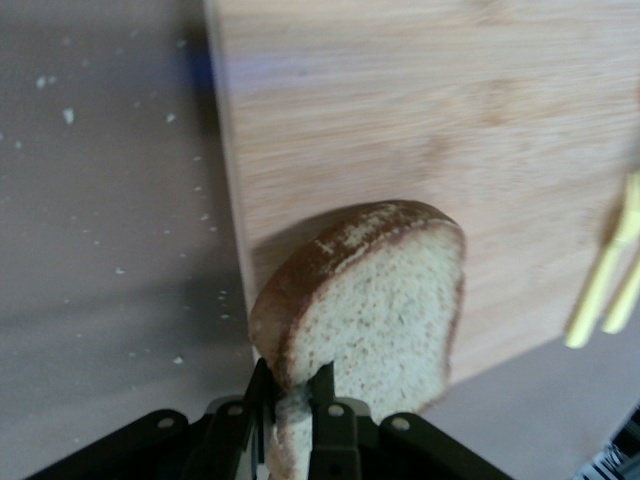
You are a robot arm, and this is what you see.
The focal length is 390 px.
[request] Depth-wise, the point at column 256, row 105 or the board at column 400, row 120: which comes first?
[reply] the point at column 256, row 105
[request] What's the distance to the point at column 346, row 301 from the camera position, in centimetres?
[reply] 14.2 centimetres
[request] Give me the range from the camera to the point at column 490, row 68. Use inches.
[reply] 5.8 inches
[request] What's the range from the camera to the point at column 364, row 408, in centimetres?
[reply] 12.7 centimetres
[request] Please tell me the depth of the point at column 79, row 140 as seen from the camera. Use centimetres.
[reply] 11.5 centimetres
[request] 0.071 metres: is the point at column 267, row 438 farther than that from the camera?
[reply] yes
